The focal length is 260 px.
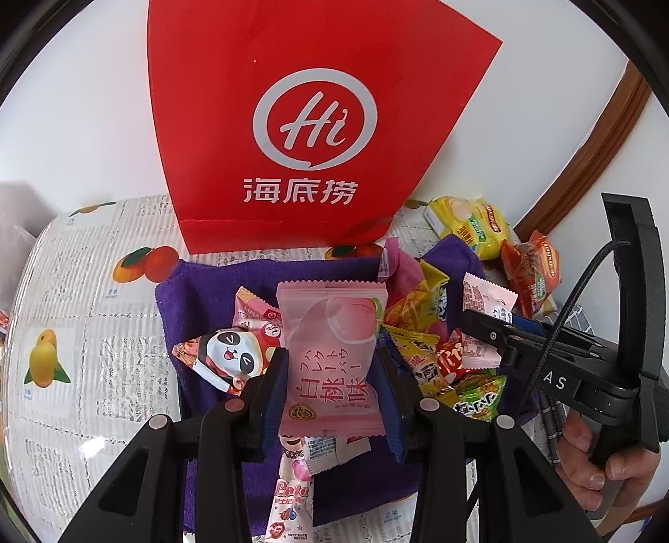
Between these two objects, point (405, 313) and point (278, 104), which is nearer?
point (278, 104)

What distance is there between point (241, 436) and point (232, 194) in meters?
0.184

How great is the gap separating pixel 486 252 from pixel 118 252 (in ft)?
1.578

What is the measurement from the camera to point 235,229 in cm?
23.5

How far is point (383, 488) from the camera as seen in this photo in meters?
0.141

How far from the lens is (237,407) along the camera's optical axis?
7.1cm

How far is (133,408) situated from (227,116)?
23.3cm

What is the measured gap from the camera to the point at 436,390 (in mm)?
166

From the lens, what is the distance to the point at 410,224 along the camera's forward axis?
37.1 cm

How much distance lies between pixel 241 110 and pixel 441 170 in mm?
335

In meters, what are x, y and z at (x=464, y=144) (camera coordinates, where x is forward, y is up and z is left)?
(0.330, 0.198, -0.197)

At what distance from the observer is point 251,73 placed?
0.373ft

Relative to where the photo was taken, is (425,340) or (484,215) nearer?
(425,340)

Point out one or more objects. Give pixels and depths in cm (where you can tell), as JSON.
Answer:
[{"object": "tall red paper bag", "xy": [310, 122], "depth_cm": 15.4}, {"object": "pink peach snack packet", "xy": [331, 342], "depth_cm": 10.7}, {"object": "fruit-print cover", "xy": [80, 313]}, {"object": "purple cloth", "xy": [199, 300], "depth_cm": 20.0}]

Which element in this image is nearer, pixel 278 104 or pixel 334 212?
pixel 278 104

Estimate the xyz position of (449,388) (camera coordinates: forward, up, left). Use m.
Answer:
(0.165, -0.085, -0.085)

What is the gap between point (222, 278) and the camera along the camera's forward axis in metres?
0.207

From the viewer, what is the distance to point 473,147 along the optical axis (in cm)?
33.7
